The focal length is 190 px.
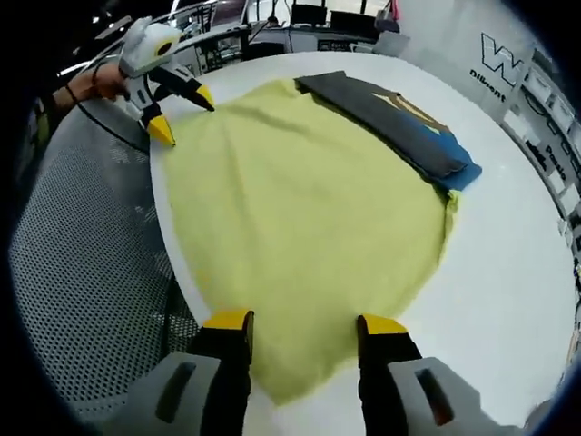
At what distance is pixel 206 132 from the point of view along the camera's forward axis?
21.1cm

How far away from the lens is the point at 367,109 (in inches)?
9.35

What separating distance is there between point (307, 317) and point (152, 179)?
226 millimetres

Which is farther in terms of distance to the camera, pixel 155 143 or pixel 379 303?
pixel 155 143

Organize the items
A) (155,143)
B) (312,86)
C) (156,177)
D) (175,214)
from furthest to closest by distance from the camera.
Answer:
(312,86) → (155,143) → (156,177) → (175,214)

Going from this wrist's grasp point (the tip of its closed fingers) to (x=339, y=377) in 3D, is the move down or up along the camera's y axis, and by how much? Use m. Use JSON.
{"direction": "down", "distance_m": 0.048}

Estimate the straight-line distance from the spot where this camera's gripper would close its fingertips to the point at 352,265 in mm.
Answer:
39

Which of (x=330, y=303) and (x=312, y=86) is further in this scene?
(x=312, y=86)

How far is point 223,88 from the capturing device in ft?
0.950

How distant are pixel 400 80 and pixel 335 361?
644mm

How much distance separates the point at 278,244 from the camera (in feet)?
0.470

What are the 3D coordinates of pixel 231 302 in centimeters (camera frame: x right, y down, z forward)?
(-5.0, 5.4, 12.3)

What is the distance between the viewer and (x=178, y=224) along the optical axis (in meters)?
0.150

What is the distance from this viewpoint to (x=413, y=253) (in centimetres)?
14.1

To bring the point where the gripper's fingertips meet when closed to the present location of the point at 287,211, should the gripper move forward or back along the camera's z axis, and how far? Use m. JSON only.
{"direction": "forward", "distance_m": 0.029}

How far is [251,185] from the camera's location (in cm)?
16.8

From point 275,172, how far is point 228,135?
0.305 ft

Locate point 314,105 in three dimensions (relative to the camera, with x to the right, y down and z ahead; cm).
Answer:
(1.9, -17.4, 23.6)

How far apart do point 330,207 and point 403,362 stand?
127 mm

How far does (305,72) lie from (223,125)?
0.272 meters

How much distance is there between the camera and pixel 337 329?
116 millimetres

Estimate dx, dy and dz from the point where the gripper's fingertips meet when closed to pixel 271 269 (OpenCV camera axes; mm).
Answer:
(-33, -25, 7)

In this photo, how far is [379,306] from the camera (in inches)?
4.82

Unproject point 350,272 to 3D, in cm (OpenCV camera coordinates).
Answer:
(3.6, 3.4, 13.4)

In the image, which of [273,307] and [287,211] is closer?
[273,307]

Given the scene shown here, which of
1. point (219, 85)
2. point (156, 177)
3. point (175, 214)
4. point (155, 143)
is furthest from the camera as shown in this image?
point (219, 85)

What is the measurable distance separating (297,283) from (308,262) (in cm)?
1.7
